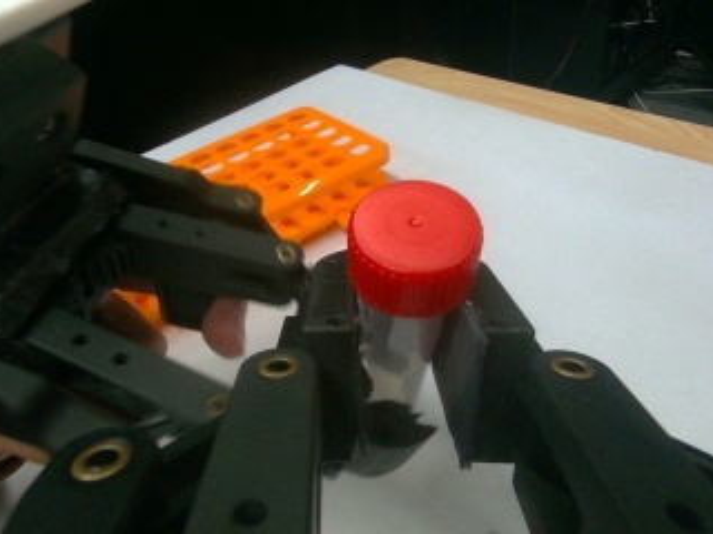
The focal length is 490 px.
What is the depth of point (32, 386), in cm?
9.4
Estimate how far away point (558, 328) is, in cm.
26.7
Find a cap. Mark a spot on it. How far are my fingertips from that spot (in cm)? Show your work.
Where the fingertips would meet: pixel (387, 303), depth ~ 11.2 cm
Cap: pixel (413, 254), depth ~ 6.8 cm
Ahead = object depth - fingertip depth = 6.8 - 11.2 = -4.4 cm
Right of the fingertips ~ 0.0 cm
Down from the fingertips ~ -1.0 cm
Straight-line distance = sqrt(ahead**2 + right**2 + down**2) = sqrt((-4.4)**2 + 0.0**2 + (-1.0)**2) = 4.5 cm
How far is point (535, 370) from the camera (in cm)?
6.7
